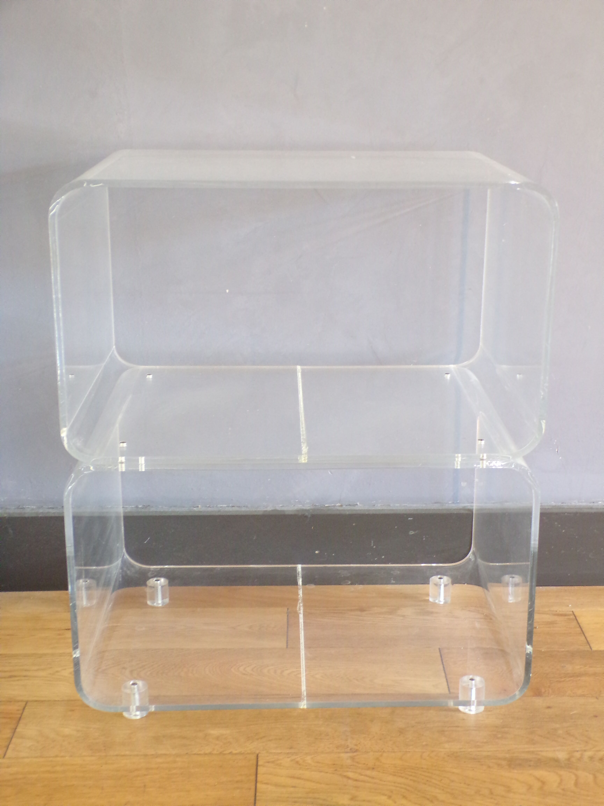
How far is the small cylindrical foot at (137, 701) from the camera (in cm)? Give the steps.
Endpoints: (135, 679), (135, 719)
Actual size ≈ 5.4 cm
Size in pixels = 719 - 679 = 40 px
Focal length ≈ 1140 px
Depth = focal length · actual size / size in pixels = 1140 · 5.4 / 40 = 153.9 cm
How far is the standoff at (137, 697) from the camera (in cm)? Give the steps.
Endpoints: (135, 679), (135, 718)
Actual size ≈ 5.4 cm
Size in pixels = 718 - 679 = 39 px
Depth = focal length · actual size / size in pixels = 1140 · 5.4 / 39 = 157.8 cm
